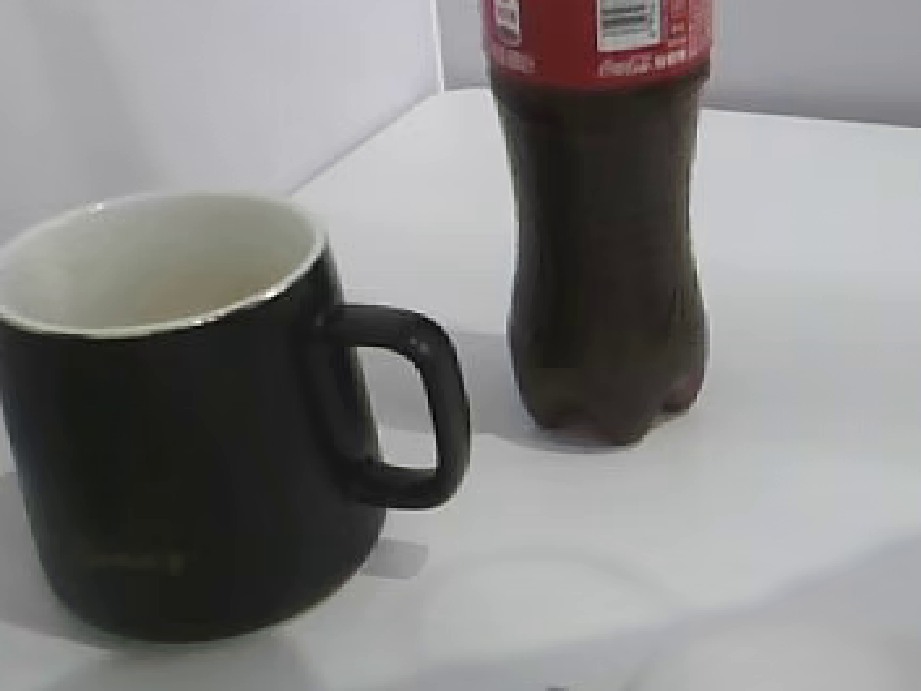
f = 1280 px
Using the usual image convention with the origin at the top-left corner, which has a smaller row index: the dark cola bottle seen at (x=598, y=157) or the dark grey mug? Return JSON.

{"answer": "the dark cola bottle"}

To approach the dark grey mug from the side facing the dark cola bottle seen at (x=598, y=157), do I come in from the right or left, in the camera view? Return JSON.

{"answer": "right"}

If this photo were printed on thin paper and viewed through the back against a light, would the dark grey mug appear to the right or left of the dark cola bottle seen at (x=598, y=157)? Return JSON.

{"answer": "right"}

